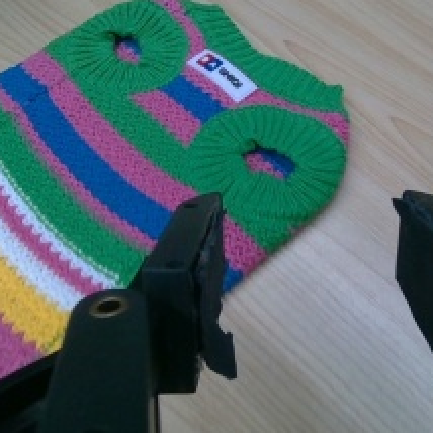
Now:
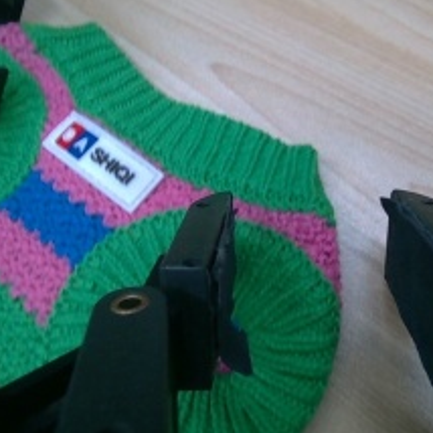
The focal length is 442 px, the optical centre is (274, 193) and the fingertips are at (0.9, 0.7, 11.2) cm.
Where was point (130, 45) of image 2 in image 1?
[236, 22]
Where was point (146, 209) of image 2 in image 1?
[246, 103]
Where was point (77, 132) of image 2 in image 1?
[210, 58]
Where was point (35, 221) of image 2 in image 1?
[181, 99]
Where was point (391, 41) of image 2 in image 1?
[391, 46]
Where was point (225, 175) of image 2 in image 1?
[292, 92]
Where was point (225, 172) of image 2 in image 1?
[292, 91]
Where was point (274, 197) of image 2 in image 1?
[318, 105]
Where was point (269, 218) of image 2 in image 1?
[313, 115]
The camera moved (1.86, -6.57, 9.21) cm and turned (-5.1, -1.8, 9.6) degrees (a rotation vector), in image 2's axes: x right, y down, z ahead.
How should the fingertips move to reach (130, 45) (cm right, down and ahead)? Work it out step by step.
In image 1: (236, 22)
Lens distortion: small
With the camera's turn undone = (236, 22) rotated by (5.1, 1.8, -9.6) degrees = (216, -16)
Parallax in x = 216 - 130 = 86 px
Pixels from centre = 216 - 274 = -58 px
Depth = (focal length * move right - pixels from centre * move ahead) / parallax = (442 * 1.86 - (-58) * 9.21) / 86 = (822.12 - (-534.18)) / 86 = 1356.3 / 86 = 15.8 cm
Right of the camera = (x - centre x) * depth / focal length = (130 - 274) * 15.8 / 442 = -5.1 cm
Down from the camera = (y - centre y) * depth / focal length = (45 - 193) * 15.8 / 442 = -5.3 cm
From the fingertips = (right, down, depth) - fingertips = (-5.1, -5.3, 15.8) - (0.9, 0.7, 11.2) = (-6.0, -6.0, 4.6) cm
Would closing now pinch that exact spot? no
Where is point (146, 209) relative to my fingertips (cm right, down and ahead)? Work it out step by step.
In image 1: (246, 103)
Lens distortion: small
With the camera's turn undone = (246, 103) rotated by (5.1, 1.8, -9.6) degrees = (241, 67)
Parallax in y = 67 - 209 = -142 px
Pixels from centre = 67 - 193 = -126 px
Depth = (focal length * move down - pixels from centre * move ahead) / parallax = (442 * (-6.57) - (-126) * 9.21) / (-142) = (-2903.94 - (-1160.46)) / (-142) = -1743.48 / (-142) = 12.3 cm
Right of the camera = (x - centre x) * depth / focal length = (146 - 274) * 12.3 / 442 = -3.6 cm
Down from the camera = (y - centre y) * depth / focal length = (209 - 193) * 12.3 / 442 = 0.4 cm
From the fingertips = (right, down, depth) - fingertips = (-3.6, 0.4, 12.3) - (0.9, 0.7, 11.2) = (-4.5, -0.3, 1.1) cm
Would closing now pinch that exact spot? maybe
